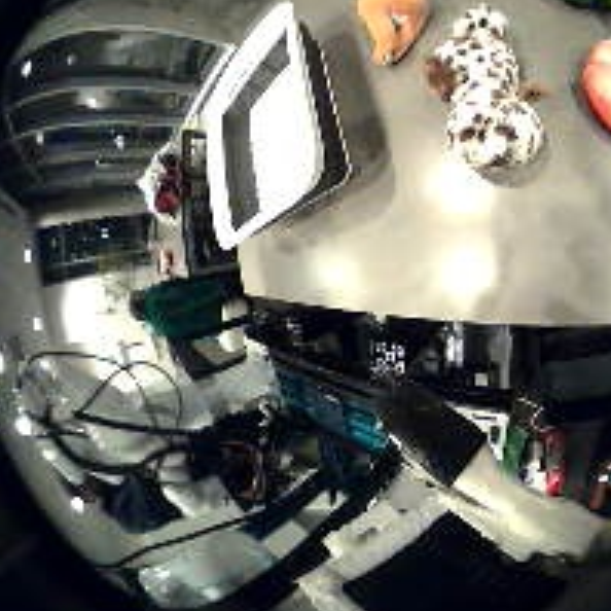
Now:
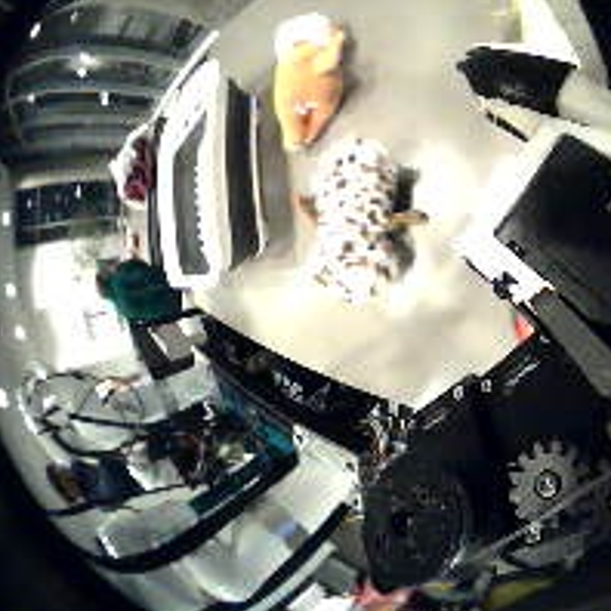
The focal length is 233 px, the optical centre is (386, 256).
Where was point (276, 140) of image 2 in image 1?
[351, 73]
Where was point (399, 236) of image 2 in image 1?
hidden
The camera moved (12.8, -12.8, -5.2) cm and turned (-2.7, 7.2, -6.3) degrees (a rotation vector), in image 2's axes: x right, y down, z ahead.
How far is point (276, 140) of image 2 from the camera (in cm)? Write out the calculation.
Match in image 1: (351, 73)
Lens distortion: too large to triangulate
Depth by eye ≈ 35.4 cm
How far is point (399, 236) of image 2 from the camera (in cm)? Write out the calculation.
Match in image 1: hidden, so can't triangulate
Depth by eye ≈ 27.5 cm
